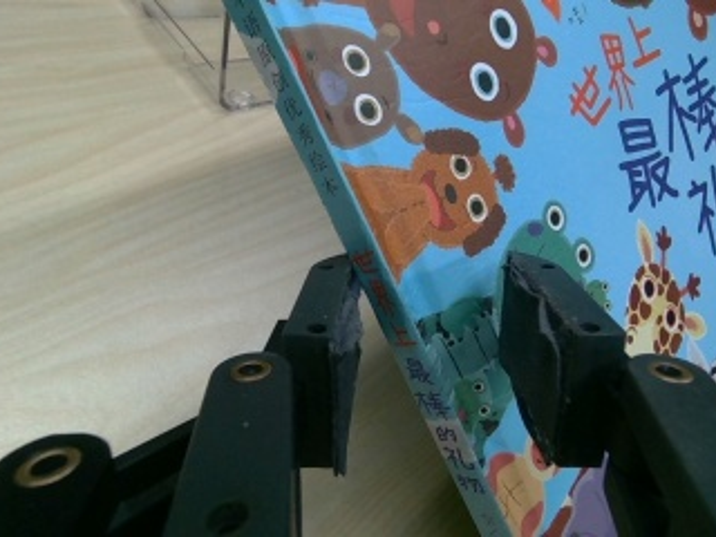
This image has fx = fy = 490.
### Give the depth of the surface at (108, 198) relative to the camera.
Options: 33.9 cm | 52.8 cm | 14.0 cm | 21.8 cm
21.8 cm

### What's the range from the camera to the book at (643, 146)?
Options: 10.2 cm | 20.3 cm | 14.4 cm | 28.6 cm
14.4 cm

### How far into the scene is the surface at (623, 504), counting from the camera?
Options: 6.2 cm | 3.2 cm
6.2 cm

### Judging by depth only, is the surface at (591, 157) nearer to the viewer than the surface at (168, 213)?
Options: No | Yes
Yes

